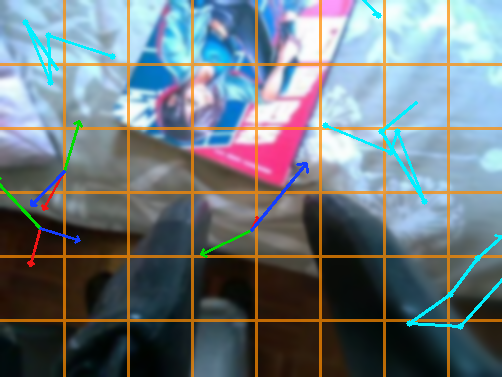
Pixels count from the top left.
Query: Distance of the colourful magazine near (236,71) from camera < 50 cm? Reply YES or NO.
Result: YES
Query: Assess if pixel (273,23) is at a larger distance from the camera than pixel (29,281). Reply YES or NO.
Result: NO
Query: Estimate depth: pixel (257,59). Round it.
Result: From the look of it, pixel (257,59) is 26 cm from the camera.
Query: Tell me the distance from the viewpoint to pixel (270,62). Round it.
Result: The distance from the camera to pixel (270,62) is 26 cm.
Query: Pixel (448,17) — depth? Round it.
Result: Pixel (448,17) sits 27 cm from the camera.
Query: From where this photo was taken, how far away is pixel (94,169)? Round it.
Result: Pixel (94,169) sits 27 cm from the camera.
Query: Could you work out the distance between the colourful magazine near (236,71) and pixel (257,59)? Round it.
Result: The distance separating the colourful magazine near (236,71) and pixel (257,59) is roughly 2 cm.
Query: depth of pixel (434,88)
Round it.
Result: Pixel (434,88) lies at roughly 27 cm from the camera.
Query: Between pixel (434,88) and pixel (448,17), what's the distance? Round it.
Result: A string stretched from pixel (434,88) to pixel (448,17) would measure 7 cm.
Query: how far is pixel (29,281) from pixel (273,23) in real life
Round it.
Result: The actual distance between pixel (273,23) and pixel (29,281) is close to 91 cm.
